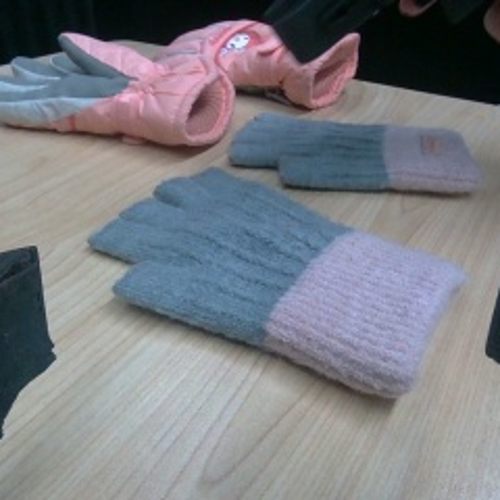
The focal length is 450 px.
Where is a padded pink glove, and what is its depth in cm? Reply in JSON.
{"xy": [242, 44], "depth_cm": 42.0}
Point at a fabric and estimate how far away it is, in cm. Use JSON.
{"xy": [263, 273], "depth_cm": 18.9}
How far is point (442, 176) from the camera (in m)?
0.272
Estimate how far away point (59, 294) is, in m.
0.195
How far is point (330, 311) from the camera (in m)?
0.163
